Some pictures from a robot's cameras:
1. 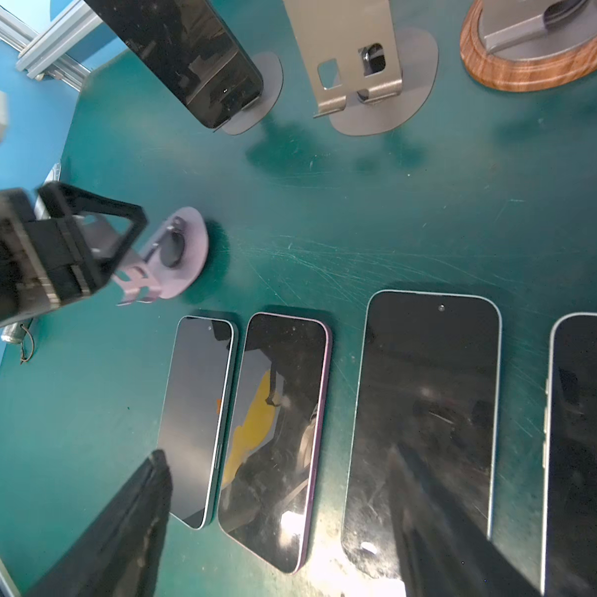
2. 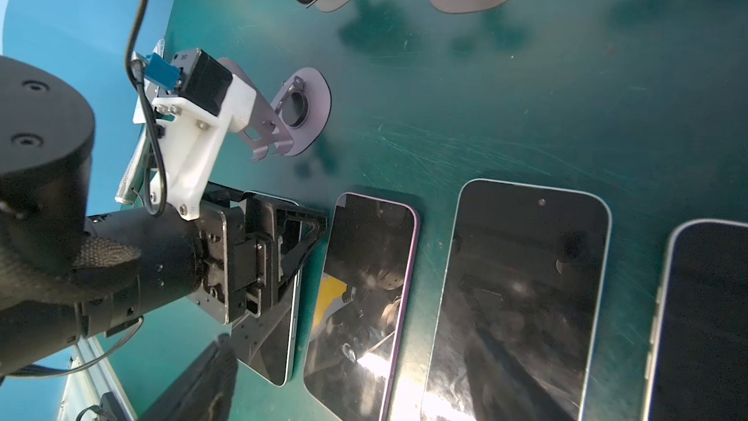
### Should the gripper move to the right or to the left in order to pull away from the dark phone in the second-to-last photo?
right

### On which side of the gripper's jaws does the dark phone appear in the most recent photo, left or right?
right

